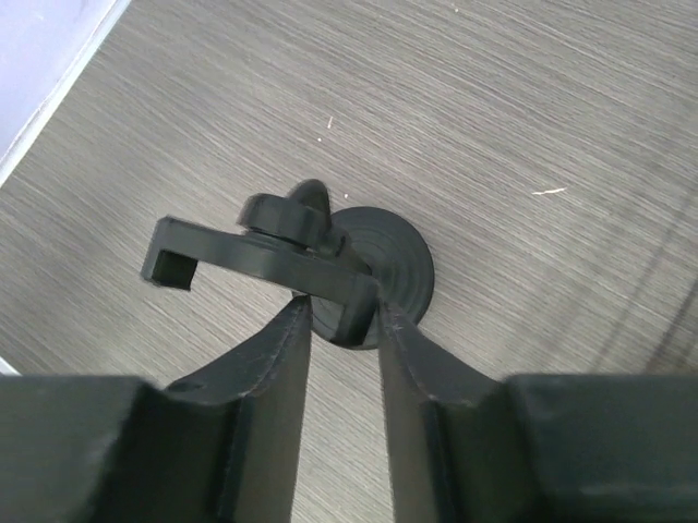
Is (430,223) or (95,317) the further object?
(95,317)

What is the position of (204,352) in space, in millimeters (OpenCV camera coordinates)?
(-121, 76, 351)

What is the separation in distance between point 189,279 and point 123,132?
31.5 centimetres

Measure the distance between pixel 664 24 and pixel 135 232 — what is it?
47.0 centimetres

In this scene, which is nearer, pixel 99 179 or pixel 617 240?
pixel 617 240

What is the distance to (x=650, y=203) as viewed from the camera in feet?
1.04

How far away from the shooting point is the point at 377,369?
12.95 inches

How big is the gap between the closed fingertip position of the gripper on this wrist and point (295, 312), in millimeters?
25

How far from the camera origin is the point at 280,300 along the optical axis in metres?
0.35

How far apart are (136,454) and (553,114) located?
1.232 feet

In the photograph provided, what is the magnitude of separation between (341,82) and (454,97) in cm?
9.7

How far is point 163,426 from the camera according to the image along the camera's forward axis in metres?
0.04

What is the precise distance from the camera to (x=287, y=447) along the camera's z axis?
94mm

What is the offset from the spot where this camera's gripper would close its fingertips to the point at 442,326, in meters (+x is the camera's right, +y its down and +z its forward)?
(0.073, 0.032, 0.177)

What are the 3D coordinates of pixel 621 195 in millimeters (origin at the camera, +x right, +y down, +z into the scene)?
(205, -50, 321)

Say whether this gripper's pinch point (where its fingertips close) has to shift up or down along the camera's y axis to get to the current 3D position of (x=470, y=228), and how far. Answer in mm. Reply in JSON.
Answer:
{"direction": "up", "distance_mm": 44}

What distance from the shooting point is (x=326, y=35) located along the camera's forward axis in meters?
0.38

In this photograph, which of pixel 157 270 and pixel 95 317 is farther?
pixel 95 317

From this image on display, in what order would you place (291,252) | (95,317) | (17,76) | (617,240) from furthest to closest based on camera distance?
(17,76)
(95,317)
(617,240)
(291,252)

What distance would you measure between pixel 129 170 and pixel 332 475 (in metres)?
0.32

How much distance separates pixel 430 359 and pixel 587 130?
31.8cm

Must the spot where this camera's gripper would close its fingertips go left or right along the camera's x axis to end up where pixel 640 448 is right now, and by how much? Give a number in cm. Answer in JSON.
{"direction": "right", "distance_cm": 2.4}

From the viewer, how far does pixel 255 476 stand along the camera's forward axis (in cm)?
6.6

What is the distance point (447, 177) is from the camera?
0.34m

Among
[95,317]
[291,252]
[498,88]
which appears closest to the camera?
[291,252]

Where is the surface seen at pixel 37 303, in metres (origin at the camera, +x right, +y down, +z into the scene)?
(-0.282, 0.038, 0.381)

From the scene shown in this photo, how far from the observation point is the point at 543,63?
1.132 ft
